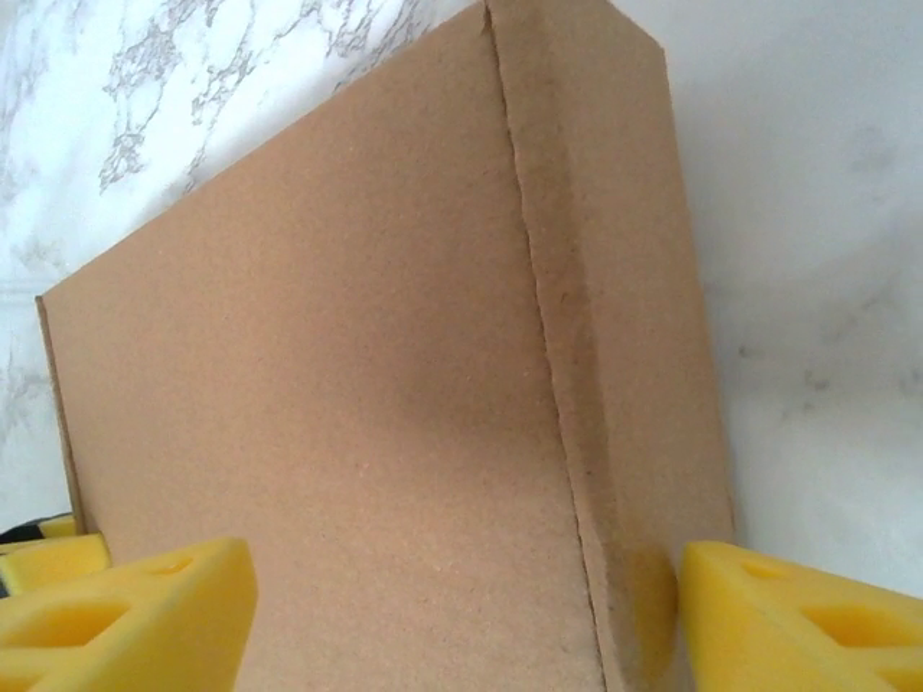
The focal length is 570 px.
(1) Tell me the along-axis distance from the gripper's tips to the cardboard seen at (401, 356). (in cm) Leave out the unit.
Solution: 2.9
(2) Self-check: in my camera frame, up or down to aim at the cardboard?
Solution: up
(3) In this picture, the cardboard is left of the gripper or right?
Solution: left
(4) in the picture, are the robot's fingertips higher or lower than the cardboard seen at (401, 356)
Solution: lower
